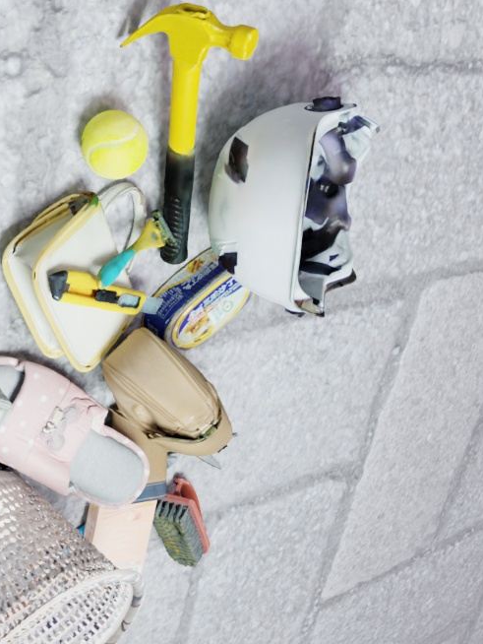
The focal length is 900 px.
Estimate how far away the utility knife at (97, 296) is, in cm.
91.9
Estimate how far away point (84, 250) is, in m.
0.906
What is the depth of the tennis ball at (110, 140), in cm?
87.3
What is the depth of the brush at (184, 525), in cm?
123.8
